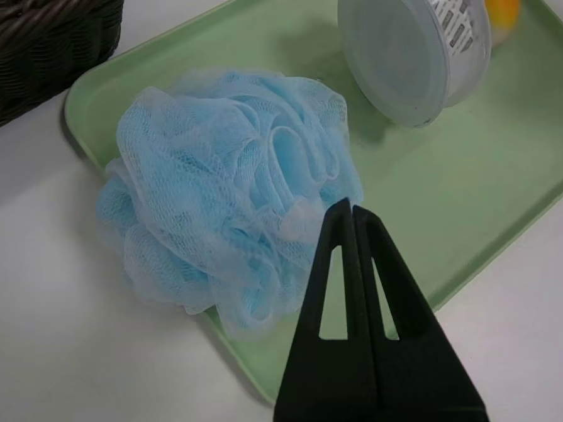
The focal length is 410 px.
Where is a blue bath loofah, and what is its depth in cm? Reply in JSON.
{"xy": [231, 172], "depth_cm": 16.5}
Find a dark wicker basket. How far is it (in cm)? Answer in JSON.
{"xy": [5, 51], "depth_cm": 18.1}
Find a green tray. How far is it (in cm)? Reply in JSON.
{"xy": [463, 177], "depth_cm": 31.0}
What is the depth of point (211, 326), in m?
0.256
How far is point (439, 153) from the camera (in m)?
0.312
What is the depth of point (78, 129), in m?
0.264
